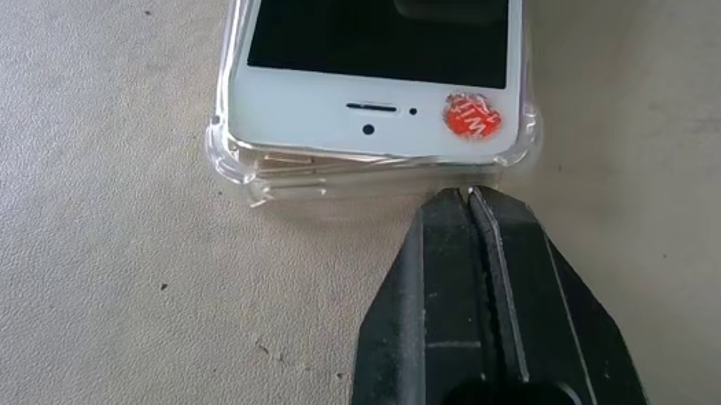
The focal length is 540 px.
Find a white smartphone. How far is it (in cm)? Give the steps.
Pixel: (382, 35)
Edges: (248, 1), (520, 3)
Span in pixels = √((520 - 248)² + (3 - 1)²) = 272 px
True span ≈ 5.5 cm
Depth = focal length · true span / span in pixels = 540 · 5.5 / 272 = 10.9 cm
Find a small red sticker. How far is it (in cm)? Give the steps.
Pixel: (467, 114)
Edges: (444, 116), (500, 116)
Span in pixels = 500 - 444 = 56 px
True span ≈ 1.0 cm
Depth = focal length · true span / span in pixels = 540 · 1.0 / 56 = 9.6 cm
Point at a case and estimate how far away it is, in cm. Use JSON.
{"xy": [264, 172], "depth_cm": 10.4}
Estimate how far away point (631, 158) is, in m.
0.11
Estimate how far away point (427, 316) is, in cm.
6.1
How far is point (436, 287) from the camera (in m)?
0.07
